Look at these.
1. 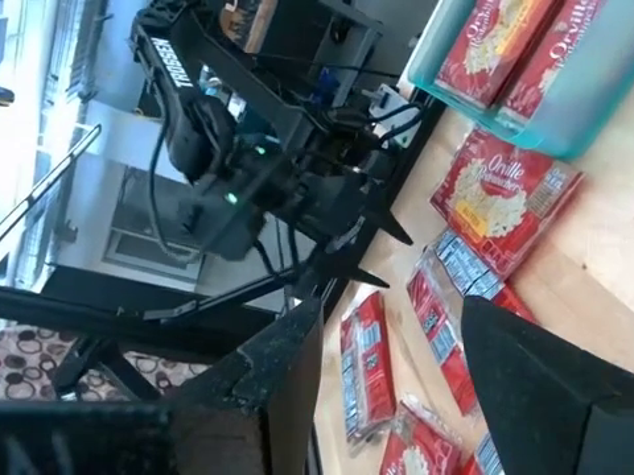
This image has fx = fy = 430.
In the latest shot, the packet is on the right.
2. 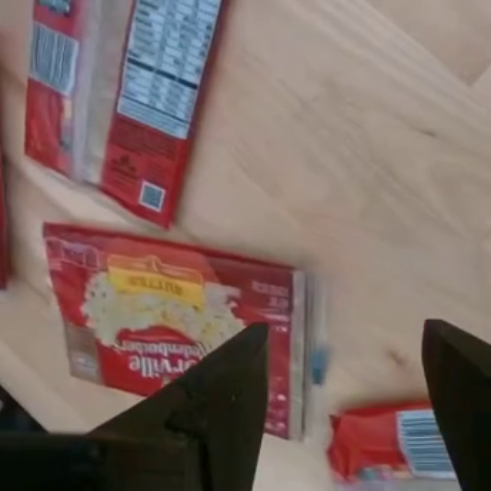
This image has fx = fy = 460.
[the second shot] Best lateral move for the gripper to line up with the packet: left.
